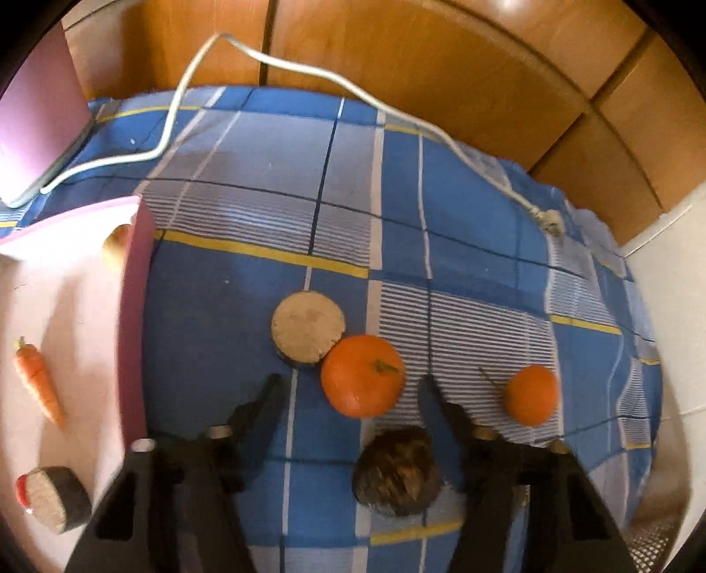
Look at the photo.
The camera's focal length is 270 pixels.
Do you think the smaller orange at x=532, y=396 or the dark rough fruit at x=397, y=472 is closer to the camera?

The dark rough fruit

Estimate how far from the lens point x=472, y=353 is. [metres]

0.162 m

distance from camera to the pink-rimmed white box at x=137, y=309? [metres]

0.104 m

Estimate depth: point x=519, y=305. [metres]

0.191 m

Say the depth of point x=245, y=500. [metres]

0.097 m

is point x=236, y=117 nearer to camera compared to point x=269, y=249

No

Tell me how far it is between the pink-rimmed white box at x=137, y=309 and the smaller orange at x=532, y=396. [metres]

0.222 m

